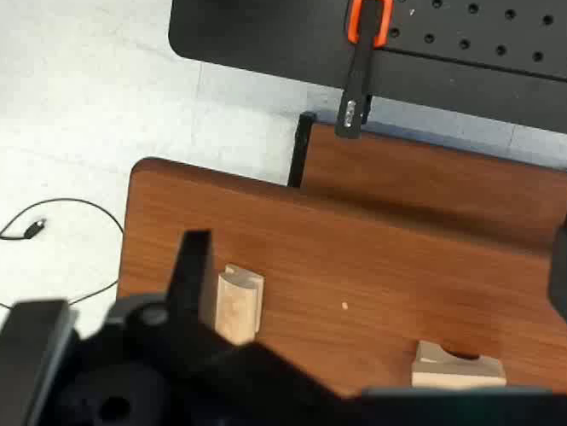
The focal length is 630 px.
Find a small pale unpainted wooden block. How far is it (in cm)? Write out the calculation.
Location: (444, 370)
Endpoints: (413, 363), (503, 370)
Size in the image = sqrt((503 - 413)**2 + (370 - 363)**2) = 90 px
Physical size ~ 6.4 cm
Depth = focal length * physical size / size in the image = 630 * 6.4 / 90 = 44.8 cm
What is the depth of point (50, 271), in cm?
145.1
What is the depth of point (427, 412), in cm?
9.3
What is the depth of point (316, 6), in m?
0.482
